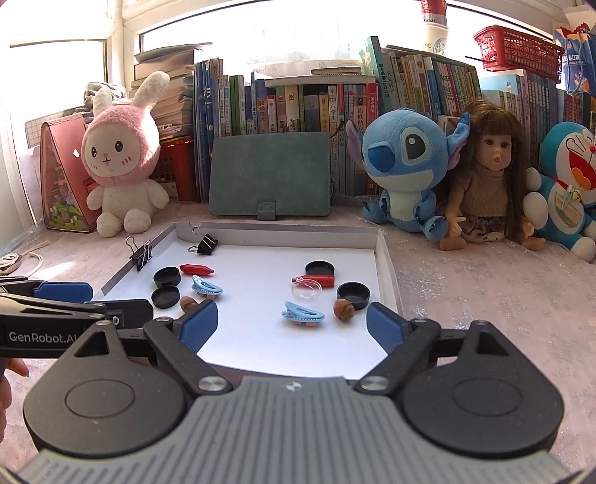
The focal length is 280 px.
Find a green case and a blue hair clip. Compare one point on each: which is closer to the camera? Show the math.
Green case: pixel (272, 175), depth ≈ 46.7 cm
Blue hair clip: pixel (301, 315), depth ≈ 24.7 cm
Depths: 24.7 < 46.7
Closer: blue hair clip
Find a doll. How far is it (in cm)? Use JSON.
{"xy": [487, 184], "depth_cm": 35.6}
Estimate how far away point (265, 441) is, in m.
0.039
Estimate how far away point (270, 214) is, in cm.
46.5
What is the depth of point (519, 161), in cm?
32.3
